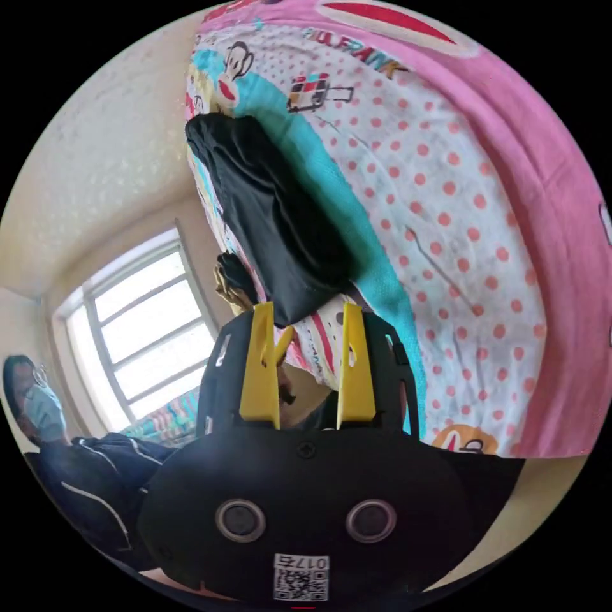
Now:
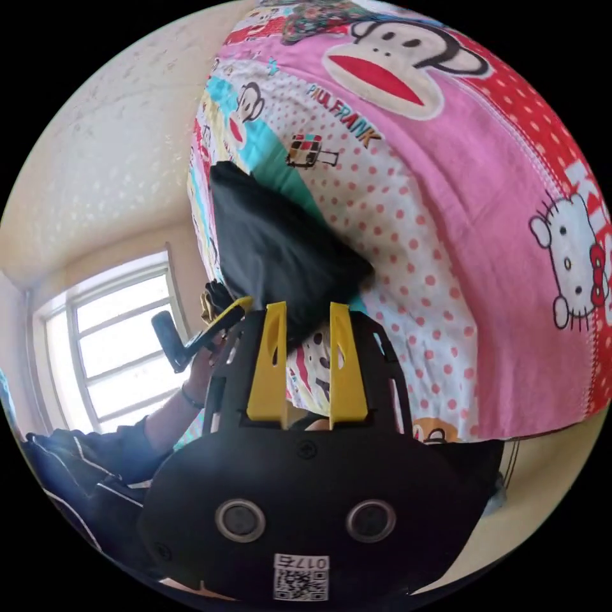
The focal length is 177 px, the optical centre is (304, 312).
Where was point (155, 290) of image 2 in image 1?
[171, 267]
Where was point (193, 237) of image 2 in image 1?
[201, 209]
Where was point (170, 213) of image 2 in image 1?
[175, 190]
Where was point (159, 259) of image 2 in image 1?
[170, 236]
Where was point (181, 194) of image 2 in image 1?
[183, 167]
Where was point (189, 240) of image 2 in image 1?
[197, 214]
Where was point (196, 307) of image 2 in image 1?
[211, 280]
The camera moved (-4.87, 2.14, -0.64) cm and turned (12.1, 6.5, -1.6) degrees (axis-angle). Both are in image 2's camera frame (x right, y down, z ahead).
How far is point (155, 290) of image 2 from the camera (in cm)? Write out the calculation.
In image 1: (171, 267)
Lens distortion: too large to triangulate
Depth ≈ 157.7 cm
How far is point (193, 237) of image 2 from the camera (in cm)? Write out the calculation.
In image 1: (201, 209)
Lens distortion: too large to triangulate
Depth ≈ 162.3 cm
